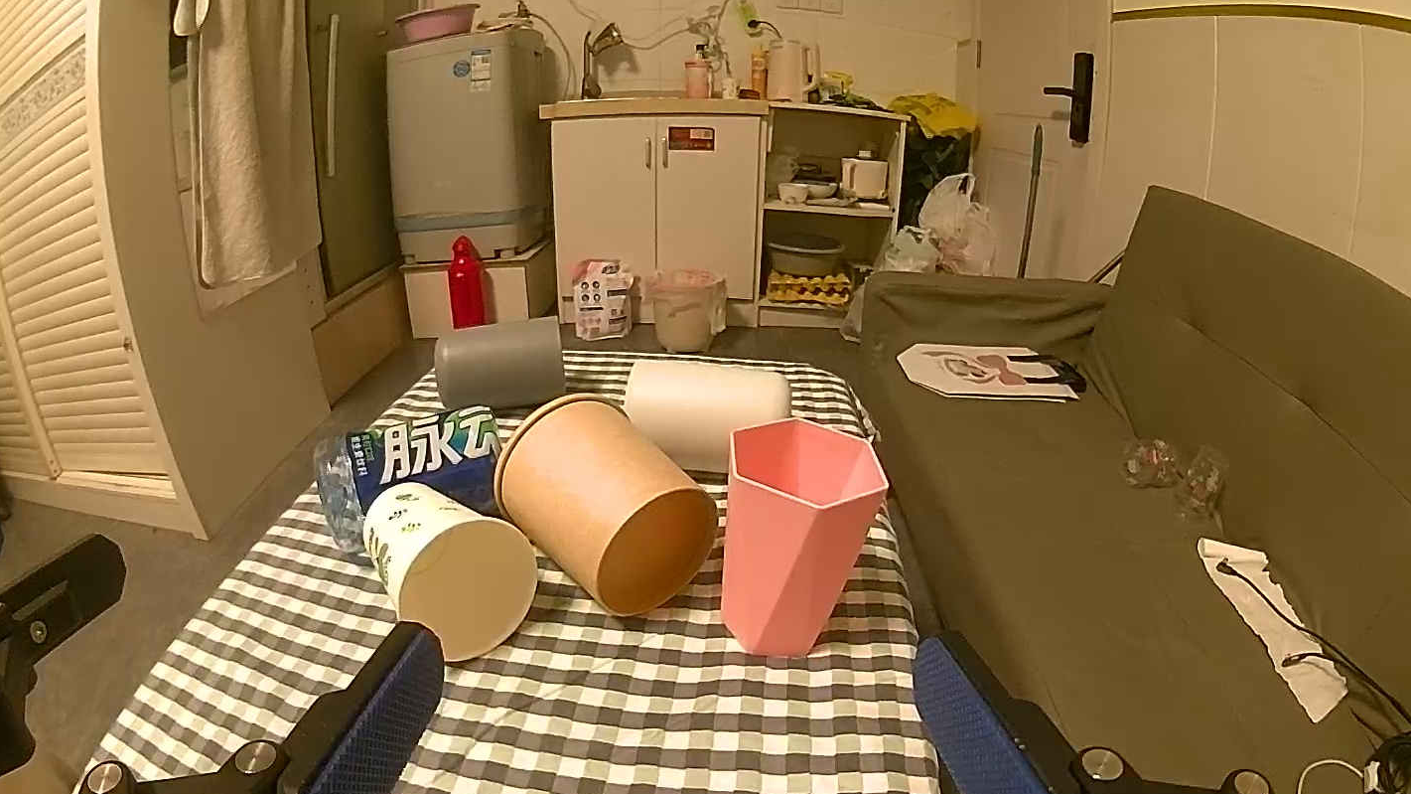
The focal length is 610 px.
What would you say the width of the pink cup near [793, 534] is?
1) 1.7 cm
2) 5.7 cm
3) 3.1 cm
2) 5.7 cm

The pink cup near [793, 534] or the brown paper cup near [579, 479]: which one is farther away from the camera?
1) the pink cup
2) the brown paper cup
2) the brown paper cup

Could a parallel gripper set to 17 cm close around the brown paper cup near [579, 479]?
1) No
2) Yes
2) Yes

